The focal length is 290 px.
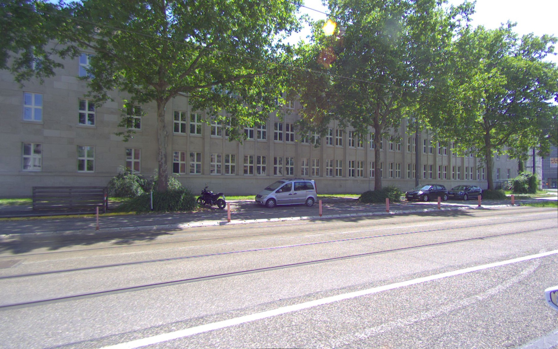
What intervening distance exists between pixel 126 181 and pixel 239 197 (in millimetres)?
8160

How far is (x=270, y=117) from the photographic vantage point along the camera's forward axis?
96.5ft

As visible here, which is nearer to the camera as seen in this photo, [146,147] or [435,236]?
[435,236]

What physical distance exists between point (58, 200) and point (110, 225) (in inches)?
438

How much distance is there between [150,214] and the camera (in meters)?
12.1

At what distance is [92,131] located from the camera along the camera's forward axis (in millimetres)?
22379

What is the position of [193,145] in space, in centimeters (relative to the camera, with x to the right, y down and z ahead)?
(-800, -270, 2623)

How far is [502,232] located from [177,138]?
23.9 metres

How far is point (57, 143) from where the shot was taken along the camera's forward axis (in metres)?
21.3

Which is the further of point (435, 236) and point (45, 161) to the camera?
point (45, 161)

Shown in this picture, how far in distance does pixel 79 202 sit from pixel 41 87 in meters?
12.0

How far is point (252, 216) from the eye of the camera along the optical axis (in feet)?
35.4

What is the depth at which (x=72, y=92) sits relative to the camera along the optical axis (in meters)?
21.8

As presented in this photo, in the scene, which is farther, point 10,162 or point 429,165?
point 429,165

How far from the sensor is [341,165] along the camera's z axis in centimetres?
3410

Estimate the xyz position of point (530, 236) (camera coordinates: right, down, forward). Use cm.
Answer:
(667, 152, 766)

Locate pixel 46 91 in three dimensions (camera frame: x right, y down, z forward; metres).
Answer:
(-17.25, -5.99, 21.07)

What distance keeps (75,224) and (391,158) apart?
3612 cm

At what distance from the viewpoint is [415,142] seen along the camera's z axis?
1580 inches

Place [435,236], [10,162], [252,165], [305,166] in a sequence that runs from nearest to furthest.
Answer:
[435,236] < [10,162] < [252,165] < [305,166]

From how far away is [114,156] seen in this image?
75.7 feet

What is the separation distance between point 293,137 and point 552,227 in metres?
23.9

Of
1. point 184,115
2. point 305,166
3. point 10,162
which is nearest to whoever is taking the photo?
point 10,162
